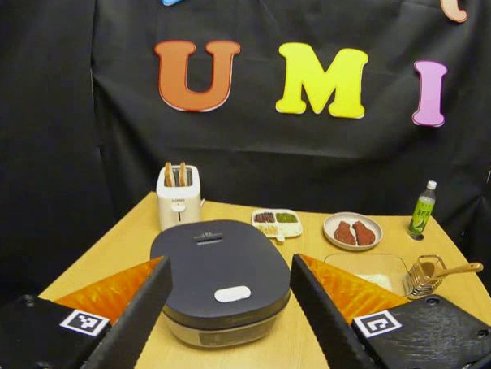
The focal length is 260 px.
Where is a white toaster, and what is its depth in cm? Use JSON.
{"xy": [178, 197], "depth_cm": 61.7}
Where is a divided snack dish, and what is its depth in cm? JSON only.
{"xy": [277, 223], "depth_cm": 73.2}
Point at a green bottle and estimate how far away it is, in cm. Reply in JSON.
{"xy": [422, 209], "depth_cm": 60.8}
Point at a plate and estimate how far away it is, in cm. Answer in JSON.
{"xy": [353, 232], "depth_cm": 67.2}
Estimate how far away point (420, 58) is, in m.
0.750
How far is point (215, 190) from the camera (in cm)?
98.7
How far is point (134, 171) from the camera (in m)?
1.032
